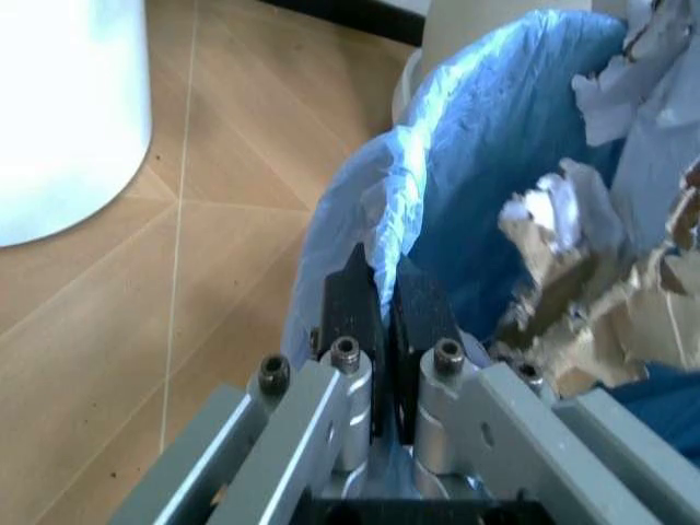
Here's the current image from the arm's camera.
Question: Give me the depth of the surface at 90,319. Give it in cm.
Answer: 40.1 cm

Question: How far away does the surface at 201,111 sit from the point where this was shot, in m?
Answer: 0.587 m

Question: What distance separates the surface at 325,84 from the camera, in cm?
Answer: 73.1 cm

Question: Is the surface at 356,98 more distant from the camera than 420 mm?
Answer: yes

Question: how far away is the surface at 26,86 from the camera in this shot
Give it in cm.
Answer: 31.0 cm

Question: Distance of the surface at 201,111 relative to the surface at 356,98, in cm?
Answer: 31.4 cm

